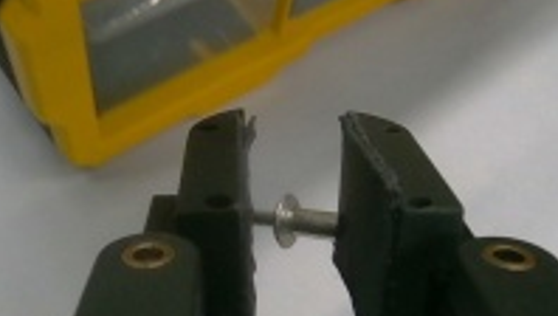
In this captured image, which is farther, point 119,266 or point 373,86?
point 373,86

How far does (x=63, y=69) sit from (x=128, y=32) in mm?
37

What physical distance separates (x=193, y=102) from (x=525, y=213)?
192 millimetres

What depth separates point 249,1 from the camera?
315mm

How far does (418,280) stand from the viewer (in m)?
0.089

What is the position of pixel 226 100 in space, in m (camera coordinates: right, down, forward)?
(-0.030, -0.032, 0.345)

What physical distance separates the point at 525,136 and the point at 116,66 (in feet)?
0.792

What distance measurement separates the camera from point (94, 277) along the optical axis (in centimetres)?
7.3

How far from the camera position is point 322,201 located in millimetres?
325

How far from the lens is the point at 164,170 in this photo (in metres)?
0.319

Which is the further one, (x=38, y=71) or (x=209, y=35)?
(x=209, y=35)

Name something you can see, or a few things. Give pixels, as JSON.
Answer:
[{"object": "small metal rivet", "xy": [300, 221]}]

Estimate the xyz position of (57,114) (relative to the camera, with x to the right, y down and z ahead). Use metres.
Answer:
(-0.094, -0.018, 0.258)

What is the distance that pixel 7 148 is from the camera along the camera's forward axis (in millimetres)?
312

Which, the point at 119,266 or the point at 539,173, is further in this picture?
the point at 539,173

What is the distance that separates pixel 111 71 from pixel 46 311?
0.113 m

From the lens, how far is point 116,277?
0.073 meters

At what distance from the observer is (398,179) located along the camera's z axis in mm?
94
